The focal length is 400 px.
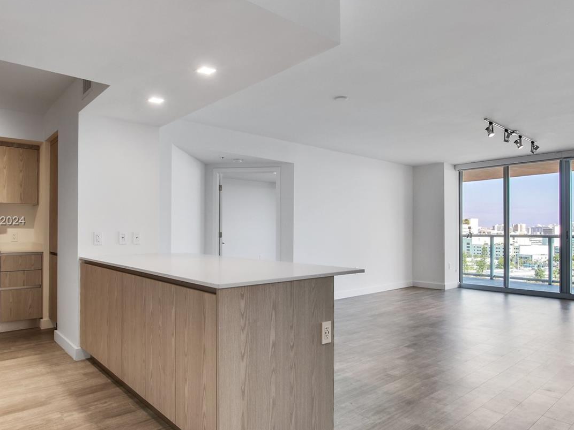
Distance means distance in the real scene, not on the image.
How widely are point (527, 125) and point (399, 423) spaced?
4.16 meters

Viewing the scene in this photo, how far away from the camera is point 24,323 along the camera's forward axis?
178 inches

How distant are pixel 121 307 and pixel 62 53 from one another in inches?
63.9

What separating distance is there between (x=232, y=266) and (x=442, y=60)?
2167 millimetres

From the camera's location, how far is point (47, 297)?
4578 millimetres

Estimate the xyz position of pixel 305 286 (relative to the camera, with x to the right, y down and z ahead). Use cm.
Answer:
(10, 38, 212)

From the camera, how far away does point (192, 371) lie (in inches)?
77.7

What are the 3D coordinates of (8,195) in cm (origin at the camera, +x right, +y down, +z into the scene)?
(-313, -21, 448)

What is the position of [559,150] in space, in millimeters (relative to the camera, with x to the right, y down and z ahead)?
(4437, -1040, 6618)

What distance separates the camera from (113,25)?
1.99 metres

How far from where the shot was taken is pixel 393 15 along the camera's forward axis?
7.77 ft

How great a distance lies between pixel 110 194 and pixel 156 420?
1982mm

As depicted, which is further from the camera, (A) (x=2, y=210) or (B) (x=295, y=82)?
(A) (x=2, y=210)

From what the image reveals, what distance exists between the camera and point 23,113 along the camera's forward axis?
4428mm

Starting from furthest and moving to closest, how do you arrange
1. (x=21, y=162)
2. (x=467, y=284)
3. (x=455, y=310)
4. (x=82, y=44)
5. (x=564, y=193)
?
(x=467, y=284) > (x=564, y=193) > (x=455, y=310) > (x=21, y=162) > (x=82, y=44)

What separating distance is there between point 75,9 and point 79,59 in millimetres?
593

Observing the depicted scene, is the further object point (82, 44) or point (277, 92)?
point (277, 92)

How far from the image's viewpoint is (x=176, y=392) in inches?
83.4

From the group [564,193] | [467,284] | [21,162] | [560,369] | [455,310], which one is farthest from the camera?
[467,284]

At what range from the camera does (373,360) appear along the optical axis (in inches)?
137

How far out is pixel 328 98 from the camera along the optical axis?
393cm

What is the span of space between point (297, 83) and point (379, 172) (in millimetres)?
4270

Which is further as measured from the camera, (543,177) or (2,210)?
(543,177)
